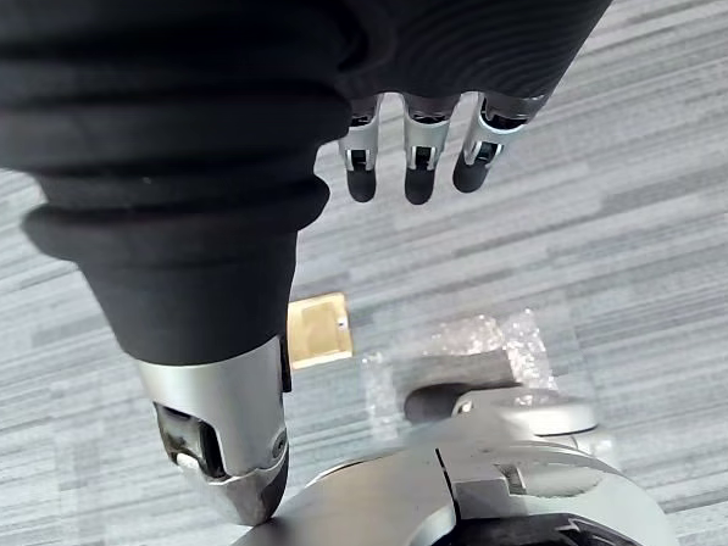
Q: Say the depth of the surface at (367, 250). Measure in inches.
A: Around 24.5 inches.
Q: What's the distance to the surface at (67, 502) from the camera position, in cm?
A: It's 65.8 centimetres away.
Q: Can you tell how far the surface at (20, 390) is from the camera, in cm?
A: About 73.6 centimetres.
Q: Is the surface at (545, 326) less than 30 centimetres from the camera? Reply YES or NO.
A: NO
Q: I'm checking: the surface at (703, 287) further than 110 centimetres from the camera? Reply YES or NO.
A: NO
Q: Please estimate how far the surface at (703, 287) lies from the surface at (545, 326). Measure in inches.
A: My estimate is 8.8 inches.
